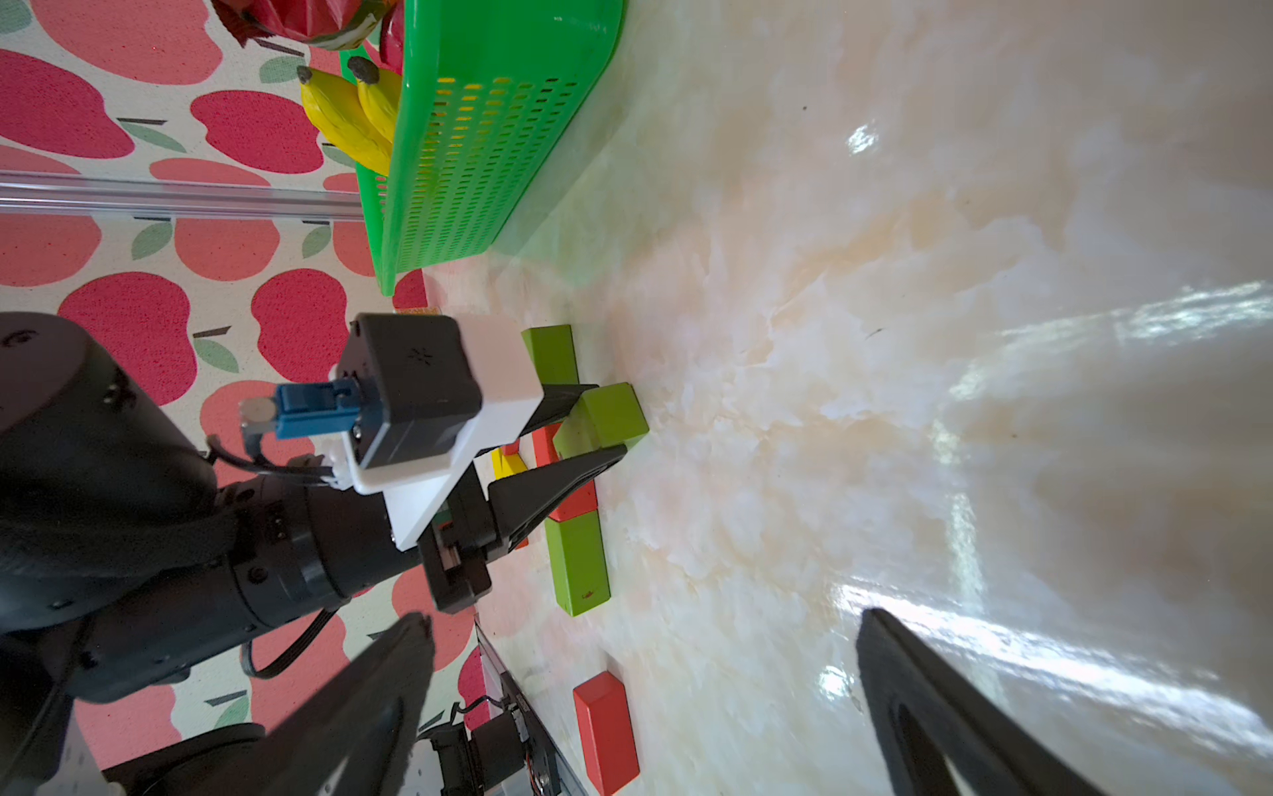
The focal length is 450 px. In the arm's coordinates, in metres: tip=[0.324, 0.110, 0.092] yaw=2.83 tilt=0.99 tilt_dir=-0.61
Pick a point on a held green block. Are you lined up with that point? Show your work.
Held green block: at (610, 414)
Where the gripper would land if lowered straight down: (868, 520)
Gap right in the picture: about -0.132 m
Gap up in the picture: about 0.005 m
Picture right, in the arm's axes = (cos(yaw), sin(yaw)) = (cos(2.83), sin(2.83)) = (-0.952, 0.307)
Picture up, in the arm's axes = (-sin(yaw), cos(yaw)) = (-0.307, -0.952)
Move = gap right * picture right + gap up * picture up = -0.132 * (-0.952, 0.307) + 0.005 * (-0.307, -0.952) = (0.124, -0.045) m
Goal = tip + move = (0.324, 0.110) + (0.124, -0.045) = (0.448, 0.065) m
Length of the move = sqrt(0.124^2 + (-0.045)^2) = 0.132 m
Lined up (within 0.02 m)? 0.132 >= 0.02, so no
